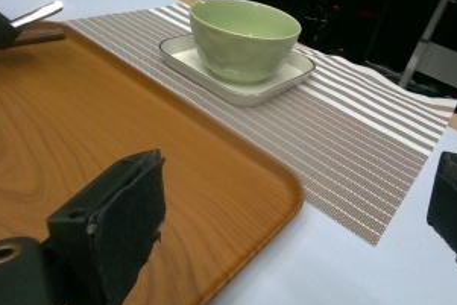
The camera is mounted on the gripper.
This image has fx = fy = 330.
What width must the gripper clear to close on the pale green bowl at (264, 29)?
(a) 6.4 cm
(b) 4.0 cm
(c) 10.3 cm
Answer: (c)
